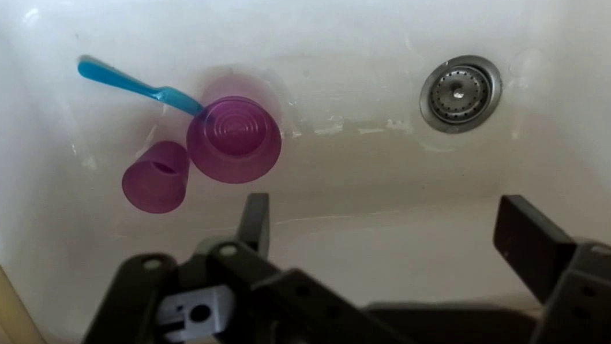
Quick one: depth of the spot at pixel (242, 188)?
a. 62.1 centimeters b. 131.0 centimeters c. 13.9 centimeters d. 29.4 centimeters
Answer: a
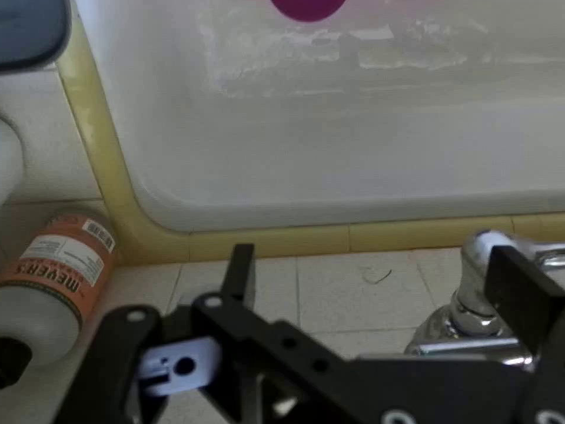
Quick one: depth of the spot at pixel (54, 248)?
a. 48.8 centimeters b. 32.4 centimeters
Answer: b
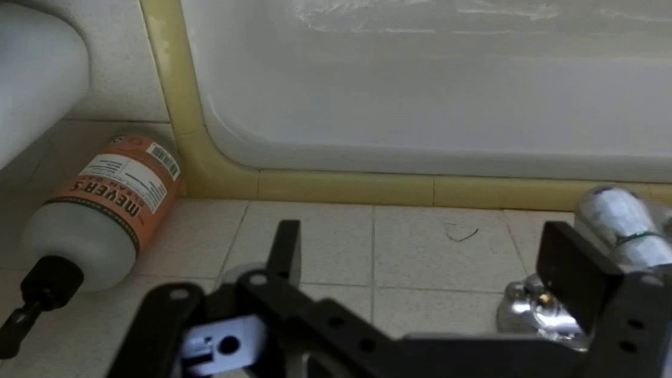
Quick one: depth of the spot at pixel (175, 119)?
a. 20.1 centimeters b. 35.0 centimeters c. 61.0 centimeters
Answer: b
